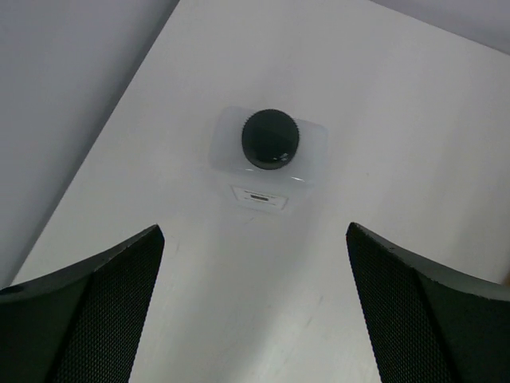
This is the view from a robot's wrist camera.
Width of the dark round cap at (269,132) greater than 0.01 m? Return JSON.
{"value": true}

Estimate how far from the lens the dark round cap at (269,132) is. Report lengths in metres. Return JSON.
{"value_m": 0.182}

